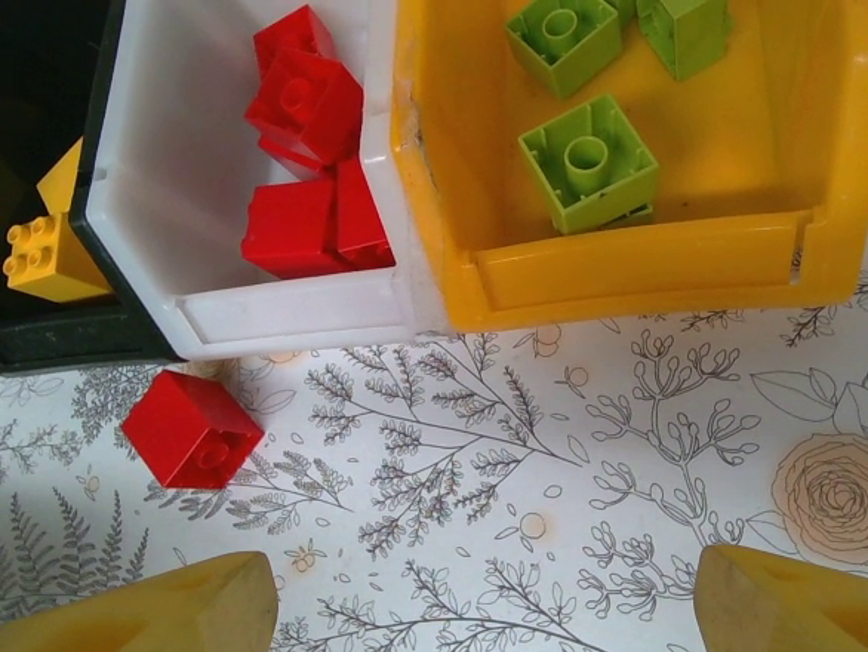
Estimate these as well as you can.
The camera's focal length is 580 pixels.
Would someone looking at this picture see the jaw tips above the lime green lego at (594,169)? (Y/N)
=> N
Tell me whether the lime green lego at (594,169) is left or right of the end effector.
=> right
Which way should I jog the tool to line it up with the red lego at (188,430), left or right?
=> left
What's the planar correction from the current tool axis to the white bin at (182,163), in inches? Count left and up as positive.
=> [+4.7, +1.7]
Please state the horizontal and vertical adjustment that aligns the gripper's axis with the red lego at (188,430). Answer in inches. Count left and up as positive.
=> [+4.5, -2.0]
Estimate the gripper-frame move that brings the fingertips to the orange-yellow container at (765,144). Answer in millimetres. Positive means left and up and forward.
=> [-101, +54, +143]
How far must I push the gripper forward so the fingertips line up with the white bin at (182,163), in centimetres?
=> 17.3
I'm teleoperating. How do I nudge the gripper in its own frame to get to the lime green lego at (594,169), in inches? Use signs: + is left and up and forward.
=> [-1.4, +1.9, +4.3]
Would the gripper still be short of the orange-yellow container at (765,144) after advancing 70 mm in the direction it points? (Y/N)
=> Y
